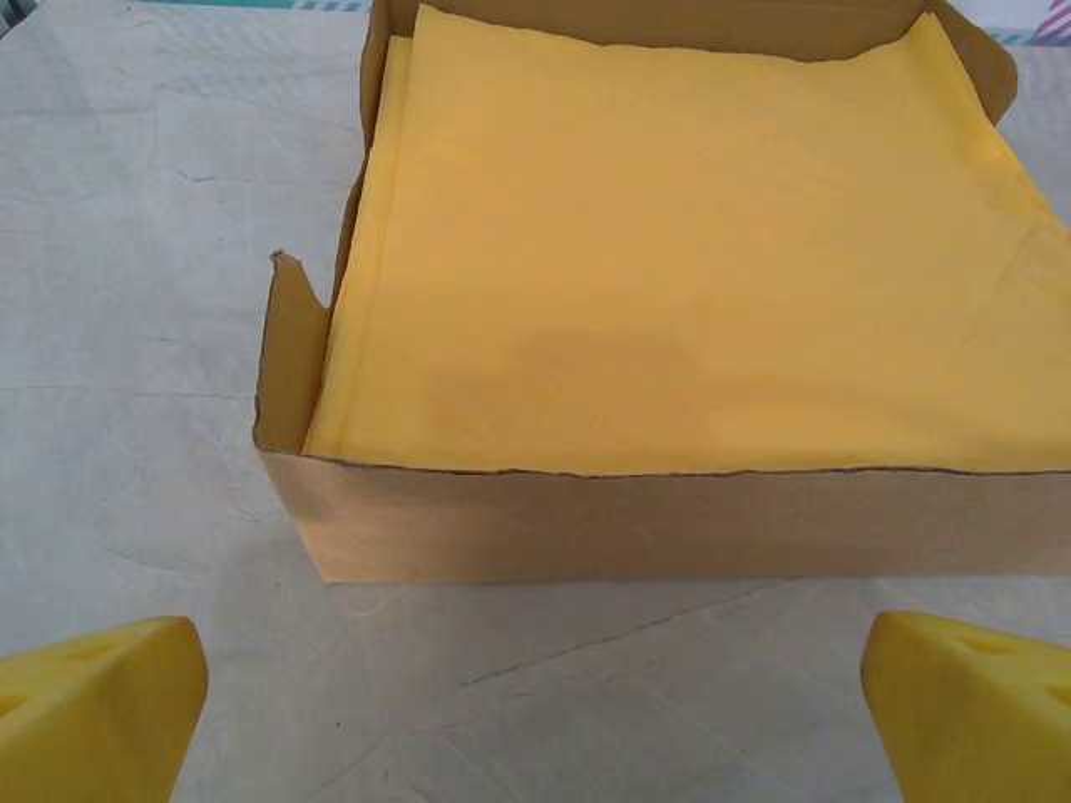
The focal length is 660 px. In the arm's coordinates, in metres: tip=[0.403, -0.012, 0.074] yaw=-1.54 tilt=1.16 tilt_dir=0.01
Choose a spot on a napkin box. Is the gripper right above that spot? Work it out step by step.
Napkin box: pixel (670, 521)
Where the gripper would land: (516, 749)
Gap right in the image ≈ 0.029 m
Gap up in the image ≈ 0.033 m
Image right, in the arm's axes = (cos(yaw), sin(yaw)) = (cos(-1.54), sin(-1.54)) = (0.031, -1.000)
Image up, in the arm's axes = (-sin(yaw), cos(yaw)) = (1.000, 0.031)
Move = gap right × image right + gap up × image up = 0.029 × (0.031, -1.000) + 0.033 × (1.000, 0.031) = (0.034, -0.028) m
Target = tip + move = (0.403, -0.012) + (0.034, -0.028) = (0.437, -0.040) m
Length of the move = √(0.034² + (-0.028)²) = 0.044 m
Lined up (within 0.02 m)? 0.044 ≥ 0.02, so no
